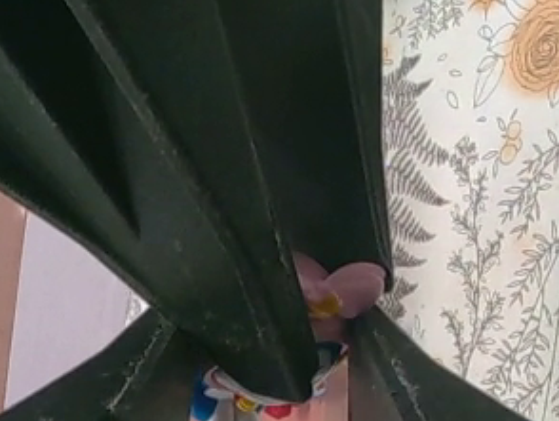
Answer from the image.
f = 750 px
If I'm looking through this camera, how far away is point column 223, row 349? Give it in centimeters. Digits only.
11.9
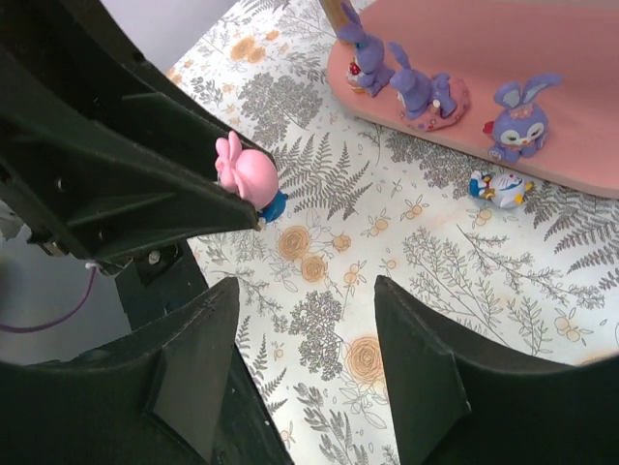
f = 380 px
If I'm looking through this camera, how far away is point column 167, row 389? Give it in centimeters. Digits only.
7.5
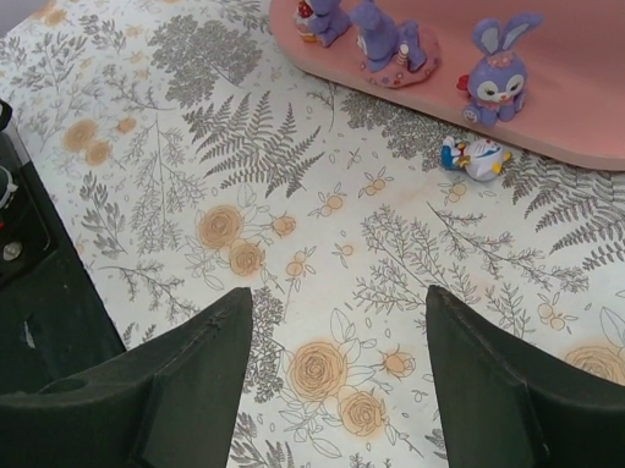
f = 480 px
If I'm looking through this camera, how far away is point column 366, row 34? Give it in centimeters. Digits only.
32.8
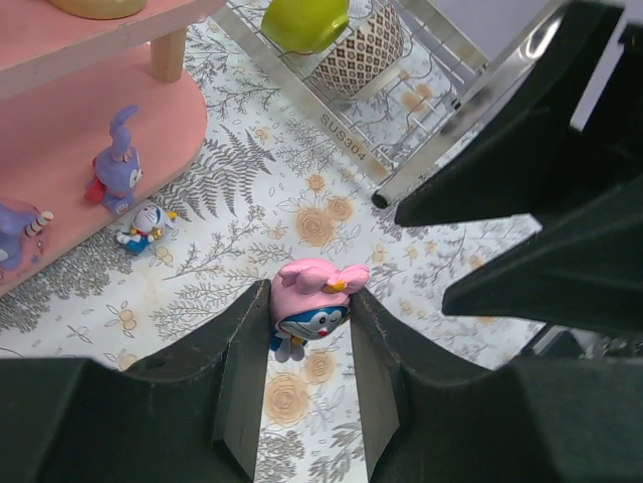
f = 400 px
If I'm looking through this camera, how far away is point column 116, row 321? Give it in centimeters. Digits only.
30.6
